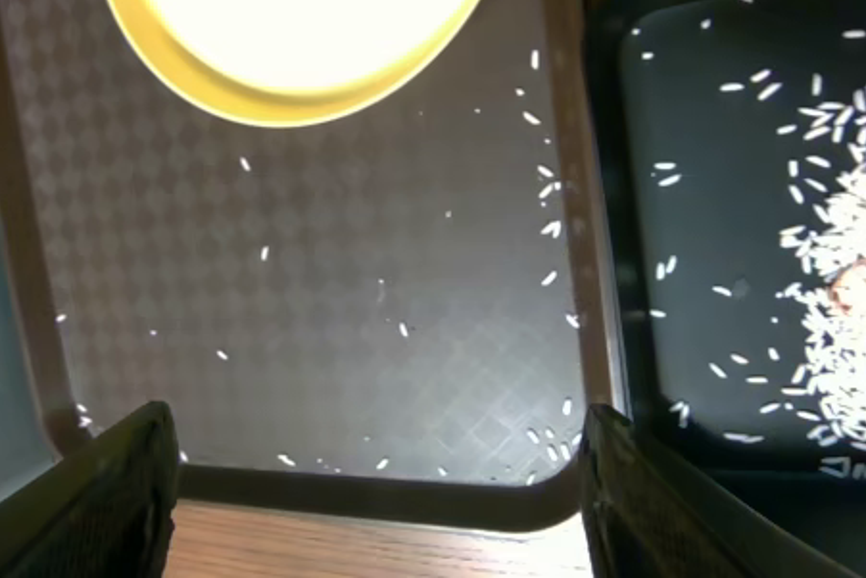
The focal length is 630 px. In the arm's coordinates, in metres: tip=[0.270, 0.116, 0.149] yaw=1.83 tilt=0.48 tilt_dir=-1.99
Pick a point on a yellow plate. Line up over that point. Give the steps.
Yellow plate: at (264, 98)
Where the gripper would land: (526, 271)
Gap right in the image ~ -0.110 m
Gap up in the image ~ 0.066 m
Image right, in the arm's axes = (cos(yaw), sin(yaw)) = (cos(1.83), sin(1.83)) = (-0.256, 0.967)
Image up, in the arm's axes = (-sin(yaw), cos(yaw)) = (-0.967, -0.256)
Move = gap right * image right + gap up * image up = -0.110 * (-0.256, 0.967) + 0.066 * (-0.967, -0.256) = (-0.036, -0.123) m
Goal = tip + move = (0.270, 0.116) + (-0.036, -0.123) = (0.234, -0.007) m
Distance to move = sqrt((-0.036)**2 + (-0.123)**2) = 0.128 m
Already lined up (within 0.02 m)? 0.128 >= 0.02, so no
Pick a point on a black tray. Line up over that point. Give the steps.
Black tray: at (711, 219)
Where the gripper would land: (526, 271)
Gap right in the image ~ 0.062 m
Gap up in the image ~ 0.023 m
Image right, in the arm's axes = (cos(yaw), sin(yaw)) = (cos(1.83), sin(1.83)) = (-0.256, 0.967)
Image up, in the arm's axes = (-sin(yaw), cos(yaw)) = (-0.967, -0.256)
Move = gap right * image right + gap up * image up = 0.062 * (-0.256, 0.967) + 0.023 * (-0.967, -0.256) = (-0.038, 0.054) m
Goal = tip + move = (0.270, 0.116) + (-0.038, 0.054) = (0.232, 0.170) m
Distance to move = sqrt((-0.038)**2 + 0.054**2) = 0.066 m
Already lined up (within 0.02 m)? 0.066 >= 0.02, so no
